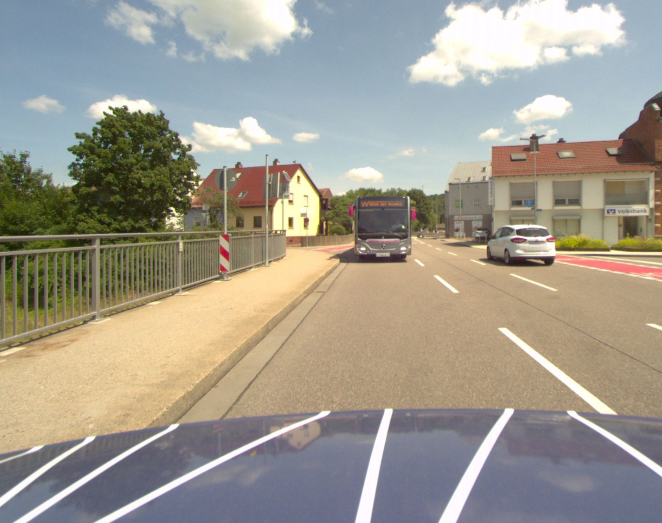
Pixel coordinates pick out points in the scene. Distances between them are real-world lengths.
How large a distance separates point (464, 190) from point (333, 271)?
144 ft

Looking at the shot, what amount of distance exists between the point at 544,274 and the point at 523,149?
24.8 m

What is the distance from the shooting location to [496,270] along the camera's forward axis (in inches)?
493

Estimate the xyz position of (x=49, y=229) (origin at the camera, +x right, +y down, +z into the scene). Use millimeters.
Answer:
(-22010, -2710, 32756)

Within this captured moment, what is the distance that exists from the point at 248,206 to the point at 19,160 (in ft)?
66.7

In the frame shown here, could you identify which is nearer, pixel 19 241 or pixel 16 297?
pixel 16 297

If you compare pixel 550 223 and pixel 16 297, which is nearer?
pixel 16 297

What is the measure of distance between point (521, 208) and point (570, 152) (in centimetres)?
696

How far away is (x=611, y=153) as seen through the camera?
2618cm

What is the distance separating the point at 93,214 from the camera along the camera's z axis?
1109 inches

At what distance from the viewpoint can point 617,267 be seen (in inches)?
481

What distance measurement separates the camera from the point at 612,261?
1415 cm

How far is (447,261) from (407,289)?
807cm

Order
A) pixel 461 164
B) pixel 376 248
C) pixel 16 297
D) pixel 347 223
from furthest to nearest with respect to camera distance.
pixel 461 164 → pixel 347 223 → pixel 376 248 → pixel 16 297

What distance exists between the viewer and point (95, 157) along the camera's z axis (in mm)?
27549

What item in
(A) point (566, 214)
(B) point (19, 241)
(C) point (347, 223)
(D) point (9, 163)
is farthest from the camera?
(C) point (347, 223)

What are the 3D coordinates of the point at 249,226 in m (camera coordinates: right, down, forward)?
(-8.28, -3.81, 39.73)

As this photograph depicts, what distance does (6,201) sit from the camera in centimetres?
3522

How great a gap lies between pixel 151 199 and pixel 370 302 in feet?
85.6

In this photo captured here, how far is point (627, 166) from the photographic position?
950 inches

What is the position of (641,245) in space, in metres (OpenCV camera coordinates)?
(18.26, -0.84, 18.21)

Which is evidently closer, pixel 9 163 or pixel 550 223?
pixel 550 223

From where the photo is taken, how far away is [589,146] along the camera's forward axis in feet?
91.7
